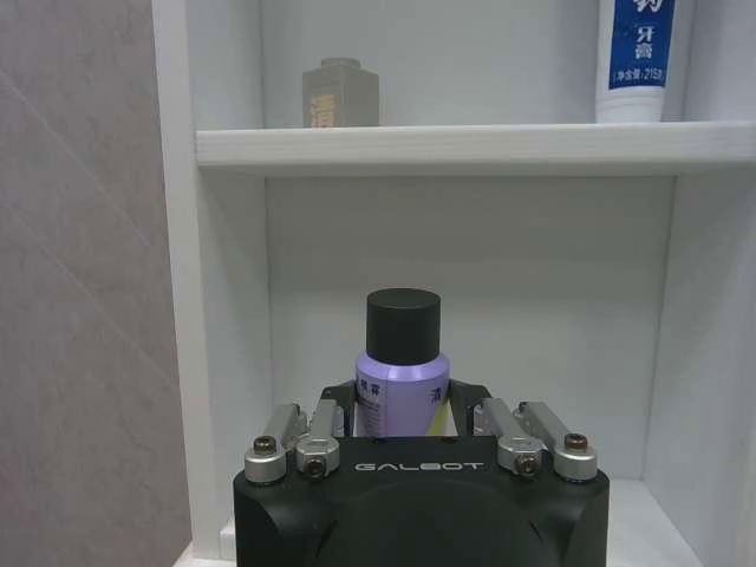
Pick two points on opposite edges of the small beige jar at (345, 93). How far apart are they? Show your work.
True size ≈ 4.4 cm
Endpoints: (302, 93), (379, 93)
Apparent size = 379 - 302 = 77 px
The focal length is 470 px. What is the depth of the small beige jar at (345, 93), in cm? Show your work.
Depth = focal length * true size / apparent size = 470 * 4.4 / 77 = 26.9 cm
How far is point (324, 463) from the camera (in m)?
0.129
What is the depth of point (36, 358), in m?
0.395
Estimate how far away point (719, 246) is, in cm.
23.1
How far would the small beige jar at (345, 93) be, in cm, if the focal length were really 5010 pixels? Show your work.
Depth = focal length * true size / apparent size = 5010 * 4.4 / 77 = 286.3 cm
